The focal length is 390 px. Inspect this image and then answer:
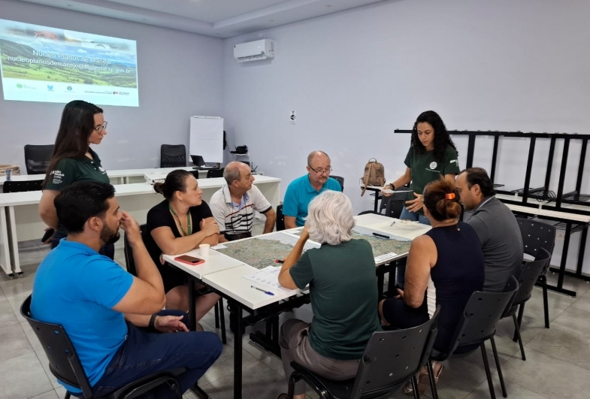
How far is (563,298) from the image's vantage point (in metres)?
3.57

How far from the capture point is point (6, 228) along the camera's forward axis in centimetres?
370

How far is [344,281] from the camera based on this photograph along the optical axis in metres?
1.57

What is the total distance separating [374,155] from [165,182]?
3947mm

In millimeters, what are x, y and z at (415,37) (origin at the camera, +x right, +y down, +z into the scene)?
(1564, -2111, 5098)

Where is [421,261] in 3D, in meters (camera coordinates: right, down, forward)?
(0.59, 0.29, 1.82)

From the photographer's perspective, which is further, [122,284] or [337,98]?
[337,98]

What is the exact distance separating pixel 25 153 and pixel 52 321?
16.9 feet

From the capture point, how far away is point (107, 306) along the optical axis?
1340 millimetres

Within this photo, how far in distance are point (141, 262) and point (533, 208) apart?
370 centimetres

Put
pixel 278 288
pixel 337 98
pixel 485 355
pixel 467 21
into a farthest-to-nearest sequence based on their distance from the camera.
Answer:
pixel 337 98 → pixel 467 21 → pixel 485 355 → pixel 278 288

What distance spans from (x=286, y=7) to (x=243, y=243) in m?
4.64

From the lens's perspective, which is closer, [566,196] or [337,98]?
[566,196]

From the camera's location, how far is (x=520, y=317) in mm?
2865

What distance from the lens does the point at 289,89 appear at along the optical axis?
6.89m

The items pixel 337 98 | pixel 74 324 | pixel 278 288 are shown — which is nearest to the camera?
pixel 74 324

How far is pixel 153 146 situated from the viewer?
24.9 ft

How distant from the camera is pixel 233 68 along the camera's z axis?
808cm

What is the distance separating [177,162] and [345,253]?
20.9ft

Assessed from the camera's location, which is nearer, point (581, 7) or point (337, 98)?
point (581, 7)

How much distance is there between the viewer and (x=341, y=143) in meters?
6.18

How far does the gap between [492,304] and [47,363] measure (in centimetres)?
260

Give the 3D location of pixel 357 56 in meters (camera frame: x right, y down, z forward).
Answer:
(0.92, -2.11, 5.79)
